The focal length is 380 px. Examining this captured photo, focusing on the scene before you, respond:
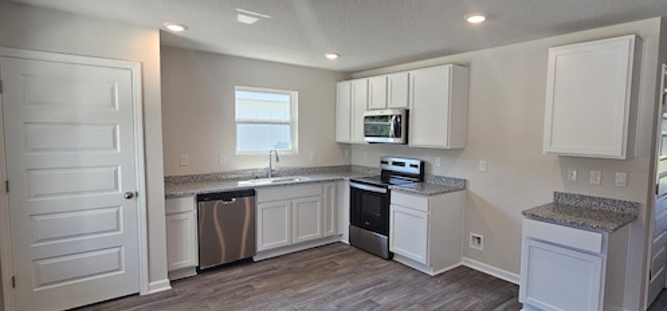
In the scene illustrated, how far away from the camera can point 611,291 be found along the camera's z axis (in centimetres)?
260

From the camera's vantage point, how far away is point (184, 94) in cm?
422

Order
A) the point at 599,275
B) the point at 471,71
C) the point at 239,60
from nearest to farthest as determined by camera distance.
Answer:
the point at 599,275
the point at 471,71
the point at 239,60

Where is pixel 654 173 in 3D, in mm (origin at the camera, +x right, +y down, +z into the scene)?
(2392, 134, 2658)

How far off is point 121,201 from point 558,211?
3.52m

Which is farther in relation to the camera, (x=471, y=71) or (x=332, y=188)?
(x=332, y=188)

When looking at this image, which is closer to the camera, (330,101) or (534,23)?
(534,23)

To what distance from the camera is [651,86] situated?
258cm

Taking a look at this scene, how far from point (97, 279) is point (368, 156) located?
3.29 metres

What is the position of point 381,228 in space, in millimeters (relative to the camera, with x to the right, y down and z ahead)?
(558, 830, 4291)

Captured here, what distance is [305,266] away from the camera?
413 centimetres

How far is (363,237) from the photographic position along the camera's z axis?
4560 mm

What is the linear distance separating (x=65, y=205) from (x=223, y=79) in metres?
2.02

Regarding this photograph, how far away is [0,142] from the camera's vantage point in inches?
111

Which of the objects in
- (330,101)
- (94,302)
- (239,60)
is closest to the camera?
(94,302)

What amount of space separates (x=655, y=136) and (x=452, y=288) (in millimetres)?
2042

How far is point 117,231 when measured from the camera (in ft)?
10.8

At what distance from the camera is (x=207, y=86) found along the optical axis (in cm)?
436

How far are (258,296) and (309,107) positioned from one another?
2.60 m

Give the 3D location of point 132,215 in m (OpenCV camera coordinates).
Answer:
(-1.66, 0.50, 3.33)

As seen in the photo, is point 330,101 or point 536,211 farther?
point 330,101

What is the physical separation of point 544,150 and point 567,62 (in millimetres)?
701

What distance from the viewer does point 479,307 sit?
3.07 m
